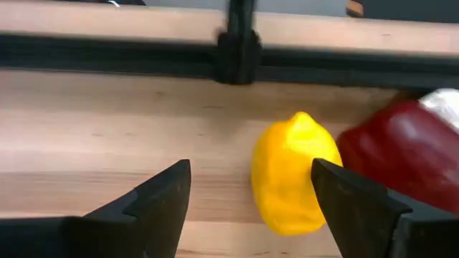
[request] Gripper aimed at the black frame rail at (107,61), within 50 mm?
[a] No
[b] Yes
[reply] a
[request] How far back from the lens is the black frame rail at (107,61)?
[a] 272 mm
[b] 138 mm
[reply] b
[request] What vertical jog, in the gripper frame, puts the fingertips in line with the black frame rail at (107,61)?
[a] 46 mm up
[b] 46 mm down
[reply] a
